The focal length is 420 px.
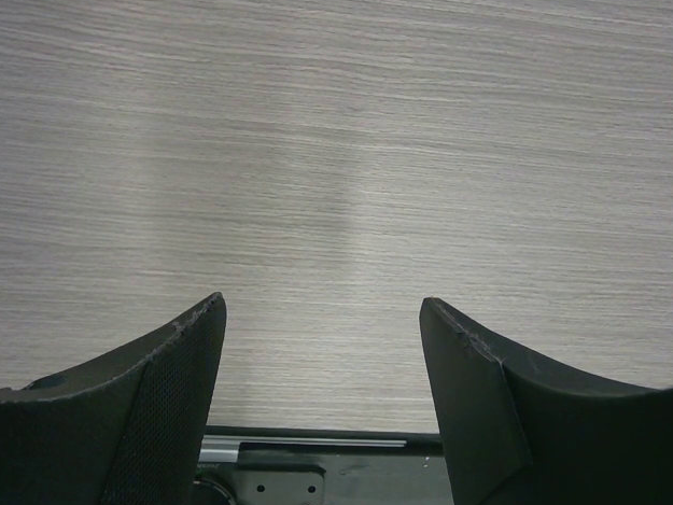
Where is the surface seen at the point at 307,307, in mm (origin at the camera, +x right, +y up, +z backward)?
(-22, -41, -318)

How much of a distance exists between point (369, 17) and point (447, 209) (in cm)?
14.6

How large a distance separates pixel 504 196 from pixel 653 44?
156mm

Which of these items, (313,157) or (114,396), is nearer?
(114,396)

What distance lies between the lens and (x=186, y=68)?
0.285m

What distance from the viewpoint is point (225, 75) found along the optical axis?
0.288 metres

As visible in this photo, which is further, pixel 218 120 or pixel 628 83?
pixel 628 83

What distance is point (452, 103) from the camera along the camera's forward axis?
1.000ft

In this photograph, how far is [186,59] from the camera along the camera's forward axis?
0.284 metres

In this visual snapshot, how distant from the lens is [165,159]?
0.959 ft

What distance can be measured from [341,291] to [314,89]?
0.146 meters

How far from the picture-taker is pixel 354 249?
31.5 cm

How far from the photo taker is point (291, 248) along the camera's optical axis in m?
0.310

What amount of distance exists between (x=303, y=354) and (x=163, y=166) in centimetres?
17.1

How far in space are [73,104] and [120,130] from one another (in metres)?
0.034

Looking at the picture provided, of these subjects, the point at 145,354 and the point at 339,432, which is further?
the point at 339,432

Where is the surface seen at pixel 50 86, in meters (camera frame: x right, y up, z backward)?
(-0.191, 0.111, -0.279)

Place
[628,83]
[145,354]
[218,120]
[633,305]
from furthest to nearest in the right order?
1. [633,305]
2. [628,83]
3. [218,120]
4. [145,354]

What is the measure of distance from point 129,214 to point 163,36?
0.403ft

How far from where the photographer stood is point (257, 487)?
13.11 inches

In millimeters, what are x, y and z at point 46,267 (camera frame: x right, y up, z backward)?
(-205, -11, -296)

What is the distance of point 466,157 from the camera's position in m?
0.312

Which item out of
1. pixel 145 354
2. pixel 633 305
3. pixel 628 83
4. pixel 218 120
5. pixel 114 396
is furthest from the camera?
pixel 633 305
